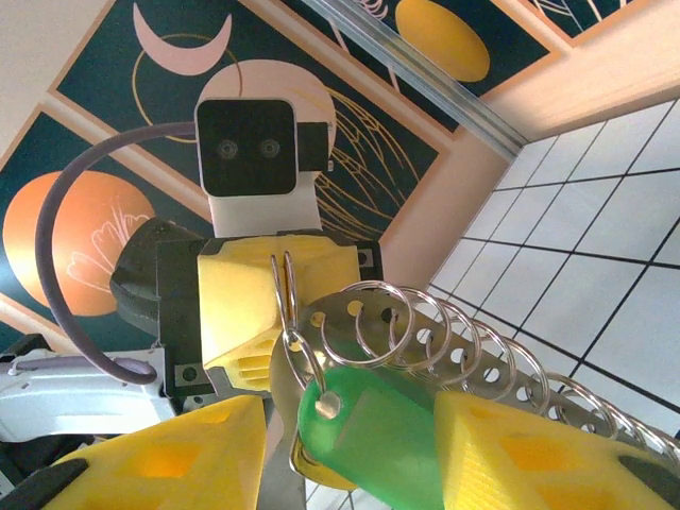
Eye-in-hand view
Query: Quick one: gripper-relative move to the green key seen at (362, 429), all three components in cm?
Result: Right by 0.3 cm, down by 0.4 cm and back by 0.1 cm.
